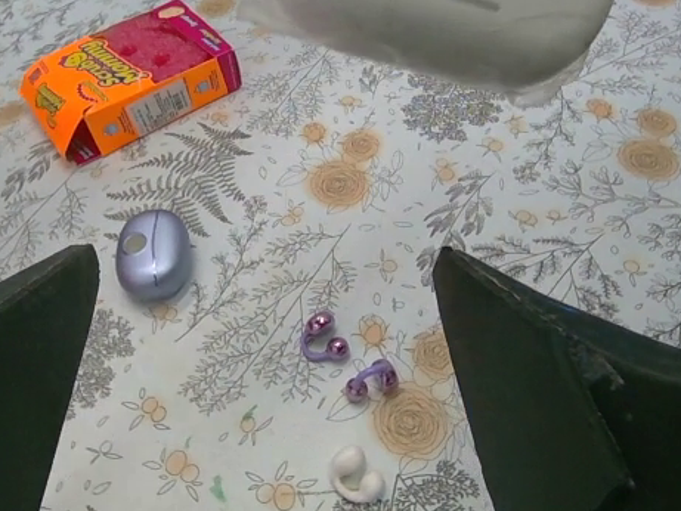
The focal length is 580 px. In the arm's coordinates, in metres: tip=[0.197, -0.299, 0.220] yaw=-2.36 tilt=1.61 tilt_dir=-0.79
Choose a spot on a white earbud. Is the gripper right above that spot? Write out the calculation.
White earbud: pixel (347, 465)
Spot straight below the gripper: (299, 483)
Error right in the picture ≈ 0.025 m
Error up in the picture ≈ 0.006 m
Picture right, in the arm's axes = (cos(yaw), sin(yaw)) = (cos(-2.36), sin(-2.36)) = (-0.710, -0.704)
Picture up, in the arm's axes = (-sin(yaw), cos(yaw)) = (0.704, -0.710)
Move = error right × picture right + error up × picture up = 0.025 × (-0.710, -0.704) + 0.006 × (0.704, -0.710) = (-0.014, -0.022) m
New position = tip + move = (0.197, -0.299) + (-0.014, -0.022) = (0.183, -0.321) m
Distance to move = √((-0.014)² + (-0.022)²) = 0.026 m
Lined up (within 0.02 m)? 0.026 ≥ 0.02, so no
